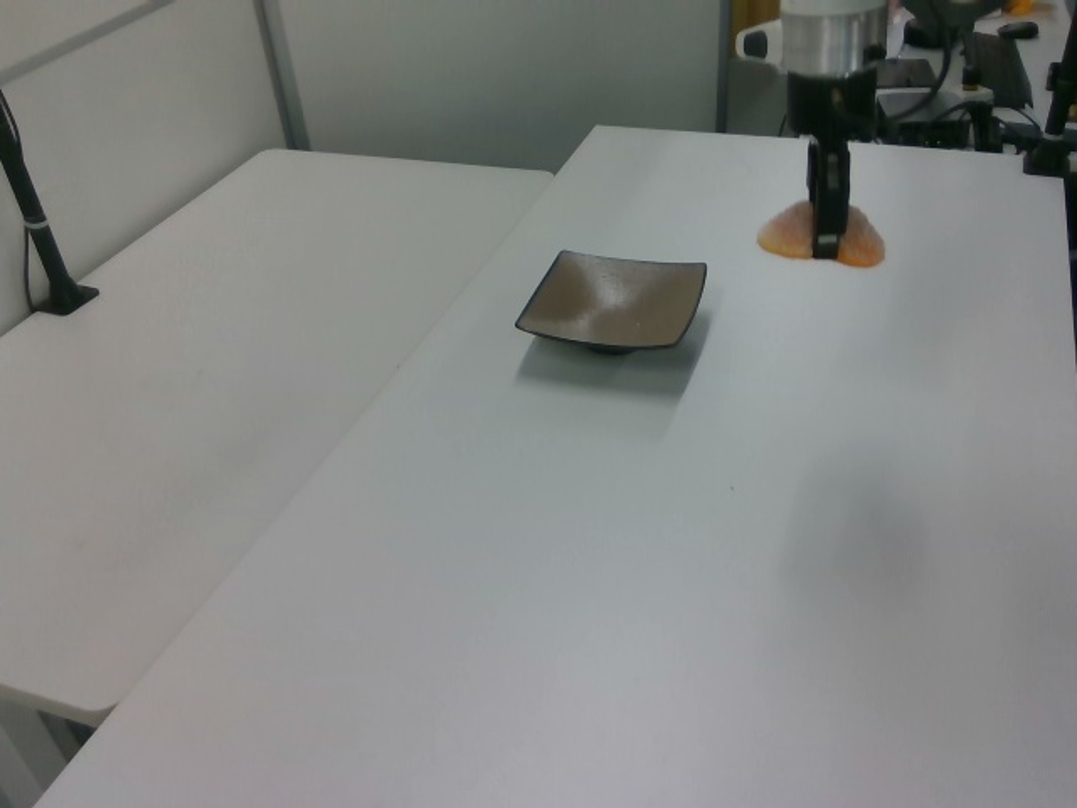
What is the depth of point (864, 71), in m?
0.877
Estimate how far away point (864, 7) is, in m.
0.829
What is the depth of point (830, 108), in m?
0.877
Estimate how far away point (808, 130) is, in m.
0.896
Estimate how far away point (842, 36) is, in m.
0.838
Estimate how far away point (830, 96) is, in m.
0.875
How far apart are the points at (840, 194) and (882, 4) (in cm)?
15.6
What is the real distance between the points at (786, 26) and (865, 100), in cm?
9.3
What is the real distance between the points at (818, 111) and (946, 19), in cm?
14.5
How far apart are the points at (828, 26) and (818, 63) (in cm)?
3.1
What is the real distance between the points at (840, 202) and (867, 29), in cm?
14.4
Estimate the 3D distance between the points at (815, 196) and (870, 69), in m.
0.116
